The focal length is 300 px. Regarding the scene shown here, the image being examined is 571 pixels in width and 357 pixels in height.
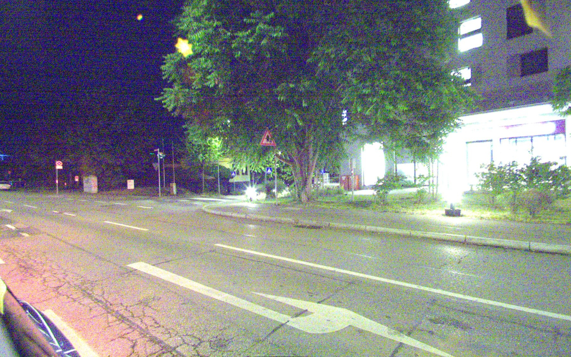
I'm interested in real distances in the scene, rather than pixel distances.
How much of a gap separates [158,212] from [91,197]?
16484 millimetres

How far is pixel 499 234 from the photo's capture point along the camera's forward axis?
6.27m

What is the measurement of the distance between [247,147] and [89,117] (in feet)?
79.2

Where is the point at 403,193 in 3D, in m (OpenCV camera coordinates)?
(6.98, 0.91, 16.98)

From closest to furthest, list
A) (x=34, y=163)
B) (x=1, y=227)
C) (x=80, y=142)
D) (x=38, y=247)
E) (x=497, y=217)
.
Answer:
(x=38, y=247) < (x=497, y=217) < (x=1, y=227) < (x=80, y=142) < (x=34, y=163)

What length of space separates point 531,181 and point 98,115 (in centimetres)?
3311

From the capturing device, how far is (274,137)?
11.4m

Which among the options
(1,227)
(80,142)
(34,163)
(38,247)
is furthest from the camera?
(34,163)

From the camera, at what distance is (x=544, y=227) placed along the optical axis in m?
6.68

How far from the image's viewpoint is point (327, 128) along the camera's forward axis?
32.9 feet

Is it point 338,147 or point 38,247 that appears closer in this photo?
point 38,247

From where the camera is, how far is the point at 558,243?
5488 millimetres

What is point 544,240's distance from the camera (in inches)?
225

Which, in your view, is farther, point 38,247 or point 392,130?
point 392,130

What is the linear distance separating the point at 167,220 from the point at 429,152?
9422 millimetres

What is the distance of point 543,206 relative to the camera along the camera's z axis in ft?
24.9

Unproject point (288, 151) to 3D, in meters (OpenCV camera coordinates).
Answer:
(0.33, -1.16, 13.86)

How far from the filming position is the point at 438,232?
6.67 m

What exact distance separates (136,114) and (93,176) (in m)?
8.00

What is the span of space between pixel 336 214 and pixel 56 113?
4256 cm

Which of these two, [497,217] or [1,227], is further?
[1,227]

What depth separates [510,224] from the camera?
7.13 meters

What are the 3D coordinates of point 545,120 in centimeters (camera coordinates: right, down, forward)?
(1420, -297, 1592)
